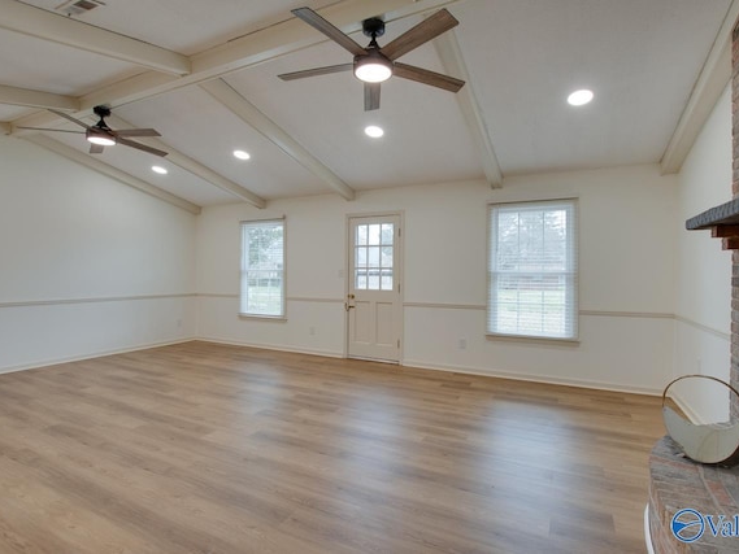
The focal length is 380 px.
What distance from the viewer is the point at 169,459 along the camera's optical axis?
8.54 feet

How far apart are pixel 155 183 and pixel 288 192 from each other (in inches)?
89.0

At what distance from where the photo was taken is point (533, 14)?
2.35 meters

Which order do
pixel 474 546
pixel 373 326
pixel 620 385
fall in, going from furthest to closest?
pixel 373 326, pixel 620 385, pixel 474 546

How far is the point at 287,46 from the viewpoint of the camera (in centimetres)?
272

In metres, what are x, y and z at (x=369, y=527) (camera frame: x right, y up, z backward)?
(0.00, -1.26, -1.89)

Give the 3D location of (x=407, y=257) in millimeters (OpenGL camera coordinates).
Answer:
(531, 272, -5227)

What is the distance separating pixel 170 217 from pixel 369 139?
4.43m

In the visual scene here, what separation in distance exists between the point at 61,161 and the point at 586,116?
21.5 feet

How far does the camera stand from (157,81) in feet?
11.2

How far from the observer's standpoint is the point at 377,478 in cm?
235

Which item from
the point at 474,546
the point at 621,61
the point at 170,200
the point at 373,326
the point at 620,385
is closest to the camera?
the point at 474,546

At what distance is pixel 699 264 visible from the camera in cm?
307

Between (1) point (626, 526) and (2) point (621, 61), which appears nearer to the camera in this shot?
(1) point (626, 526)

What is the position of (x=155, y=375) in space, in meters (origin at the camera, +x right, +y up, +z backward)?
(-2.64, -1.22, -4.74)

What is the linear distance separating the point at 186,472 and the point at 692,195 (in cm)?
457

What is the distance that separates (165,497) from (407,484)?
4.54ft

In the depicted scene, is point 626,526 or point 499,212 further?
point 499,212

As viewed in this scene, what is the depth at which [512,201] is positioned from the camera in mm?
4506

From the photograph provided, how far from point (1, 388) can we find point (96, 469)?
2824 mm

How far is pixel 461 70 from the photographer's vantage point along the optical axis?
2.86 meters

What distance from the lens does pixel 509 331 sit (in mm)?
4557
